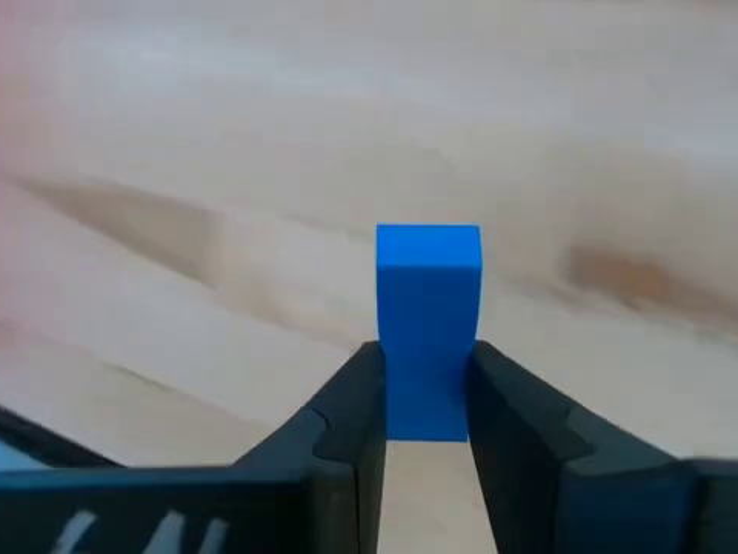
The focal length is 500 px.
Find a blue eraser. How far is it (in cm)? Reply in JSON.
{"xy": [429, 254], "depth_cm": 9.5}
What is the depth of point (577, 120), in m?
0.142
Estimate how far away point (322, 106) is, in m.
0.167
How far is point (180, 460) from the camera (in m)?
0.222
